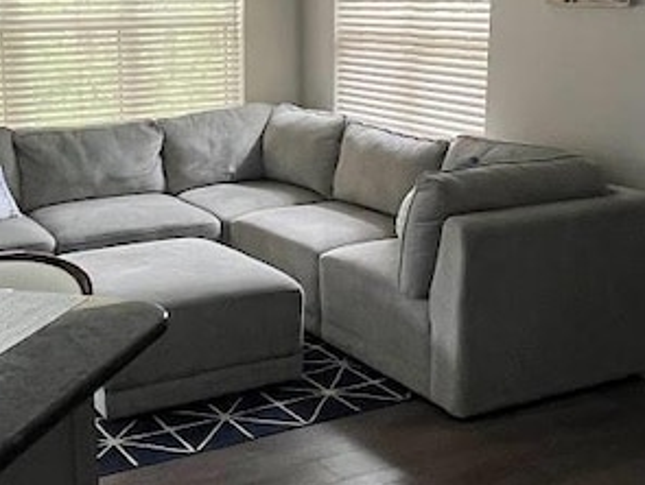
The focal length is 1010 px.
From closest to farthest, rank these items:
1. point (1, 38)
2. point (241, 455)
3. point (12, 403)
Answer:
point (12, 403)
point (241, 455)
point (1, 38)

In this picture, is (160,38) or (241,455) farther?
(160,38)

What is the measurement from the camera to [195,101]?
5936 millimetres

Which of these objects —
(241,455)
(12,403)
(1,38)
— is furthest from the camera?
(1,38)

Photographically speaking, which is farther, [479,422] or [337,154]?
[337,154]

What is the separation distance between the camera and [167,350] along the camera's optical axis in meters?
3.58

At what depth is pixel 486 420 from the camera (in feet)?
12.1

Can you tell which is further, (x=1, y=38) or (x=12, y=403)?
(x=1, y=38)

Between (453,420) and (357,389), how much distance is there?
0.42m

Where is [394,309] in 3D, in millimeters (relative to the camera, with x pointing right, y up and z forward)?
(267, -249, 3857)

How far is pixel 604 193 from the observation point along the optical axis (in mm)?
3947

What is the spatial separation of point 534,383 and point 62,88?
3075 mm

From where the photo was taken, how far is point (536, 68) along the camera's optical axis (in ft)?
14.7

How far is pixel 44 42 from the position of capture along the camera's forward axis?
533cm

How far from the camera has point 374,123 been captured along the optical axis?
558 cm

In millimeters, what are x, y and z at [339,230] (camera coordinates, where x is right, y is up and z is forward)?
(74, 55, 4533)

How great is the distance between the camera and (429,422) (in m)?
3.66

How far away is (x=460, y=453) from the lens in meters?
3.43

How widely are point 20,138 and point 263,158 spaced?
4.55 ft

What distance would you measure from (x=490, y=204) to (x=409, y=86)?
1.79 meters

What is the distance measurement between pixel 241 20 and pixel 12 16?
54.2 inches

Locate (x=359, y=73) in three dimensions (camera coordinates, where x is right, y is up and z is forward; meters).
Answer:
(0.20, 0.95, 5.68)

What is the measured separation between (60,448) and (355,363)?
2598 mm
